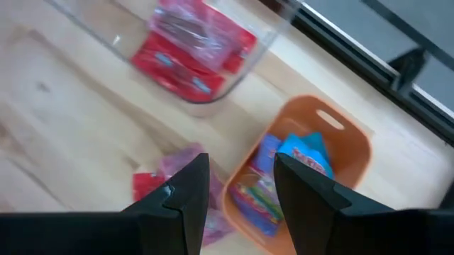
how much left or right till im lined up with the orange bin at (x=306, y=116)
[cm] Answer in JSON. Positive means right. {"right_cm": 8.3}
Determine the axial distance between the fingertips and the orange bin. [cm] Answer in JSON. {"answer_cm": 16.2}
